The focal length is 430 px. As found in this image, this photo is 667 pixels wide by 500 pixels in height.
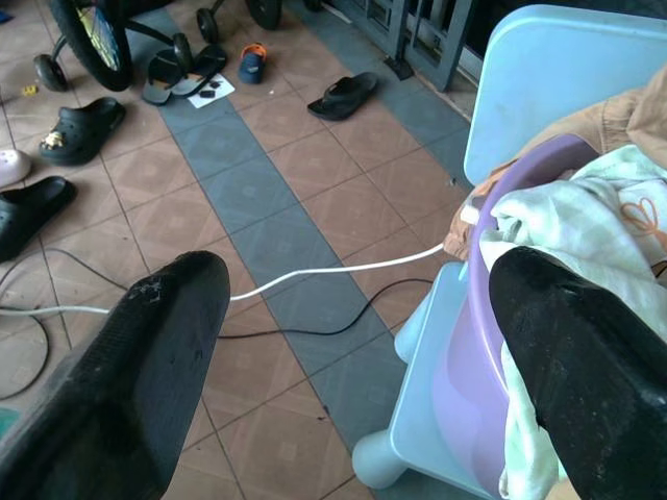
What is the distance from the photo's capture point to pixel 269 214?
1.007 m

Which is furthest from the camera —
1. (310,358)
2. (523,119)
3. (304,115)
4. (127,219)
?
(304,115)

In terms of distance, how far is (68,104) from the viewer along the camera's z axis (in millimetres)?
1181

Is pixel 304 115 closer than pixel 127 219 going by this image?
No

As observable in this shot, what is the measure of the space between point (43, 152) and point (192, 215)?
0.420m

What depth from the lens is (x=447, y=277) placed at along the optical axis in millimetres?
603

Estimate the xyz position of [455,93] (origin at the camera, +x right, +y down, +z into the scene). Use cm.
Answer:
(33.5, -44.7, 119.0)

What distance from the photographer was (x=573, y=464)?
0.072 metres

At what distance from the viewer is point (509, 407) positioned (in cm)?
22.6

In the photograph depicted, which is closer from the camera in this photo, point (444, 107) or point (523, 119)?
point (523, 119)

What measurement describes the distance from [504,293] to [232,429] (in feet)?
2.647

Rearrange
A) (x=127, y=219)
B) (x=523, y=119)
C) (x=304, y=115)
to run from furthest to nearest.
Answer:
(x=304, y=115) > (x=127, y=219) > (x=523, y=119)

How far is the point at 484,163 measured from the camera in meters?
0.443

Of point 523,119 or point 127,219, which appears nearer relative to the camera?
point 523,119

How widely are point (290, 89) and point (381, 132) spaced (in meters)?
0.307

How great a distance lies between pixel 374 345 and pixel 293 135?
597 mm

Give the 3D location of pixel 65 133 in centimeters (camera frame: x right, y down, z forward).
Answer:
(-69.0, -29.3, 104.6)

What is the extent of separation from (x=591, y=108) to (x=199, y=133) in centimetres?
101.2

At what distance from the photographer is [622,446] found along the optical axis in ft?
0.198

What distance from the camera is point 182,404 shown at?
2.96 inches

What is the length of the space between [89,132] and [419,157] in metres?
0.856

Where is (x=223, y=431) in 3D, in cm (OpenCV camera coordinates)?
(-21.7, 34.4, 78.8)

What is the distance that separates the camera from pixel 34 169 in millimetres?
1069
